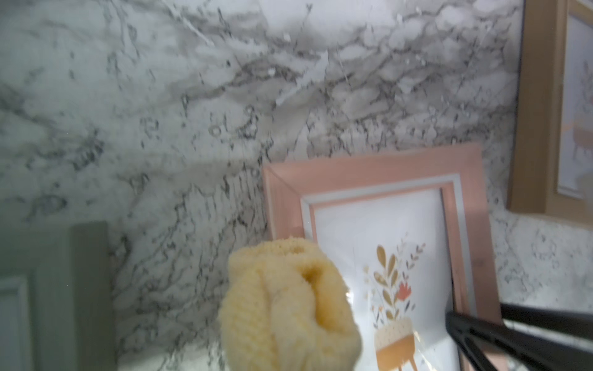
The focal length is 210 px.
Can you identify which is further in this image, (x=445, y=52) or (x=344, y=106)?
(x=445, y=52)

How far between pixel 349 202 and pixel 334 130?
4.4cm

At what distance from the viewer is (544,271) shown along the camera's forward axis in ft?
0.57

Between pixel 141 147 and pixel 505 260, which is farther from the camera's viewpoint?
pixel 505 260

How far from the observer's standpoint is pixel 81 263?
89mm

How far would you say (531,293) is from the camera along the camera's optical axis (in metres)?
0.17

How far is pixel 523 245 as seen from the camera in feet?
0.55

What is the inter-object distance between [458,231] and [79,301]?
0.20 meters

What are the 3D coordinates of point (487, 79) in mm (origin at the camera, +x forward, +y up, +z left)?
(164, 80, -148)

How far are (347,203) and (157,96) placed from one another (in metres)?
0.12

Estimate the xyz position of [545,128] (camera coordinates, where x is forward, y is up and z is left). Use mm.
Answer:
(152, 41, -179)

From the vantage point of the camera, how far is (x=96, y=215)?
0.10 meters

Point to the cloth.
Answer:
(289,305)

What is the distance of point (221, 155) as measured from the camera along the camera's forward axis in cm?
11.5

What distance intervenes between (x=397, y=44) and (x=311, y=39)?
0.206 ft

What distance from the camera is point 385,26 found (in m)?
0.14

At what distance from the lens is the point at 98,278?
3.76 inches
